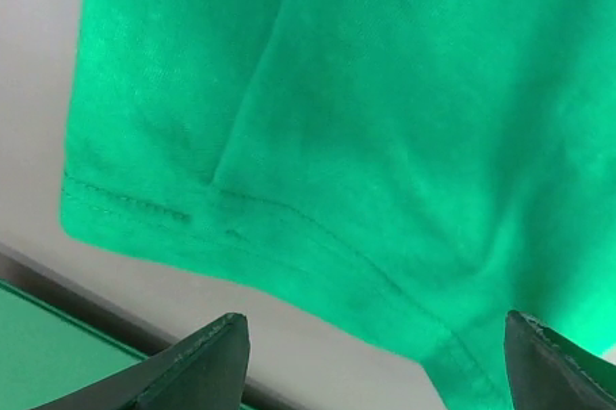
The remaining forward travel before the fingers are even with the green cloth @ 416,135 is 35 mm.
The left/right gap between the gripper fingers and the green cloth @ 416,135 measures 11 mm right.
